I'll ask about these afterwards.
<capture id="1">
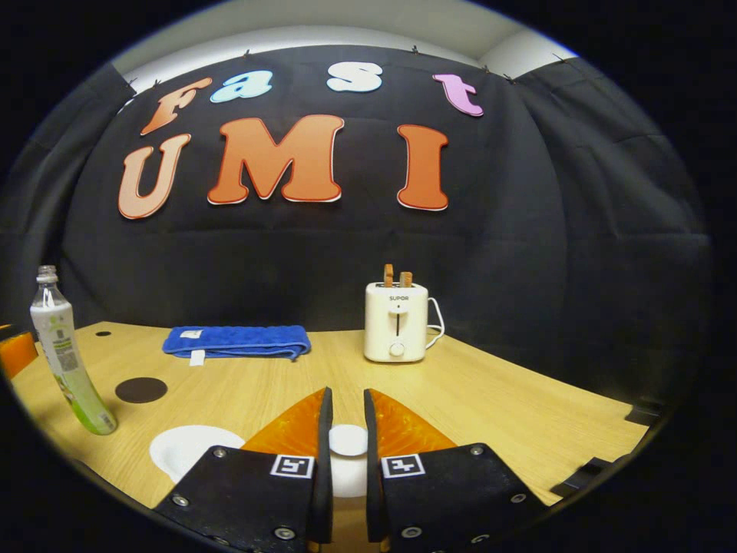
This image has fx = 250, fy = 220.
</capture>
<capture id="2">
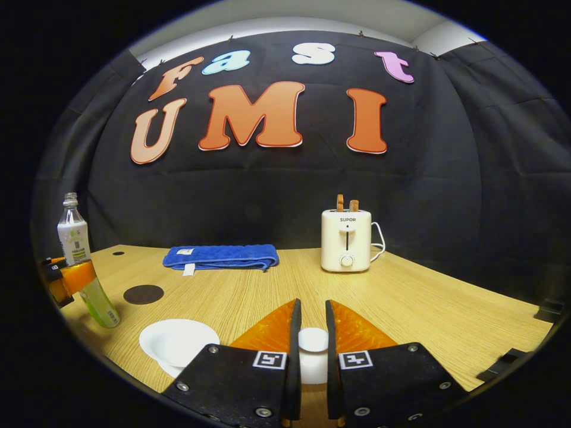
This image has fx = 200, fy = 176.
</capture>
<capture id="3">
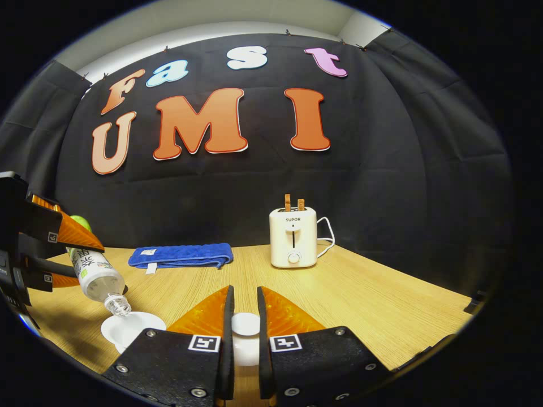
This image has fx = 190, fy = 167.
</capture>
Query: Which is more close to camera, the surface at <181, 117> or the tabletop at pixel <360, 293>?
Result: the tabletop at pixel <360, 293>
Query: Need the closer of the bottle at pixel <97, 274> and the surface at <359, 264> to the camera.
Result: the bottle at pixel <97, 274>
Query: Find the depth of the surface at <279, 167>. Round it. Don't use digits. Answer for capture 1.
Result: sixty-one centimetres
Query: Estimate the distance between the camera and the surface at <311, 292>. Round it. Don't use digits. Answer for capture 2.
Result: thirty-five centimetres
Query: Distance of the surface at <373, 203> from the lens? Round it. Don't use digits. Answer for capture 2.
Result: sixty-seven centimetres
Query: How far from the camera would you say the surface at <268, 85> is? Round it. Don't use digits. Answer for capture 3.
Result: sixty-five centimetres
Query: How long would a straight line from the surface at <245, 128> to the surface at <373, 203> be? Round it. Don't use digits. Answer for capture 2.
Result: fifty-eight centimetres
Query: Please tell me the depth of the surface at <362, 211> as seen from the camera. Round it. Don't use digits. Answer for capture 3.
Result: seventy-one centimetres
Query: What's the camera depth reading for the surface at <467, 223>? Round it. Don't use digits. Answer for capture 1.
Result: seventy-five centimetres
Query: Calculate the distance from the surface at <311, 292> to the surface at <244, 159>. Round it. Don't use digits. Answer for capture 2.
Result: fifty-four centimetres
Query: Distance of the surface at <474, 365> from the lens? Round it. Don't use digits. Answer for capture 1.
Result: forty-four centimetres
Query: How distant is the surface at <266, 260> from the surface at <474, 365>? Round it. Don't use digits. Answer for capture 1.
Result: fifty-nine centimetres
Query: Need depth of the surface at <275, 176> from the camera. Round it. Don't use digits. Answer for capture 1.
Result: sixty-one centimetres
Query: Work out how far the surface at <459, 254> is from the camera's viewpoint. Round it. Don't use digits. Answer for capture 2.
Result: fifty centimetres
